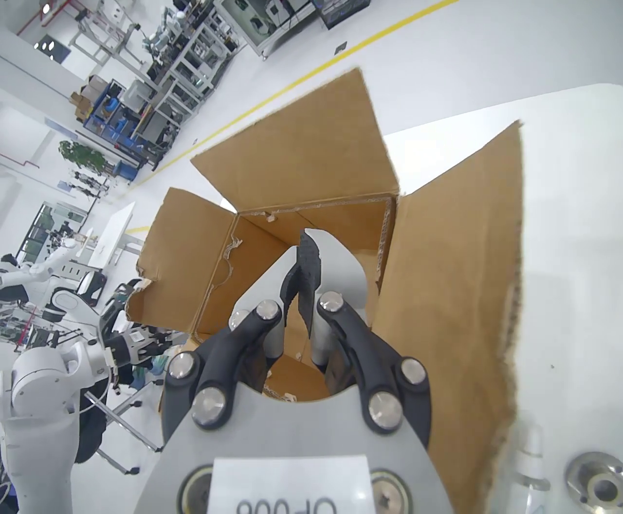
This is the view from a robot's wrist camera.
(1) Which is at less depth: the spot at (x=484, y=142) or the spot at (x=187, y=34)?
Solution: spot at (x=484, y=142)
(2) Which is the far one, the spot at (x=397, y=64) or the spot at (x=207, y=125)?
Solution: spot at (x=207, y=125)
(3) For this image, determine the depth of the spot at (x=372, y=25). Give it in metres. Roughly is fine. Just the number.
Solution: 1.8
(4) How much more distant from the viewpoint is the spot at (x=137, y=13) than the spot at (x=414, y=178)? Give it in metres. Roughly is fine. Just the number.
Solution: 3.7
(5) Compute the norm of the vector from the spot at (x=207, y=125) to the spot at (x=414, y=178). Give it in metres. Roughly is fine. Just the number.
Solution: 4.0
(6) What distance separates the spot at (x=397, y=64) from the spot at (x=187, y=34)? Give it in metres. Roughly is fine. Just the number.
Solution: 4.4
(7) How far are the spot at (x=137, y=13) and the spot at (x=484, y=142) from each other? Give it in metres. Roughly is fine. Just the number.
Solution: 6.8
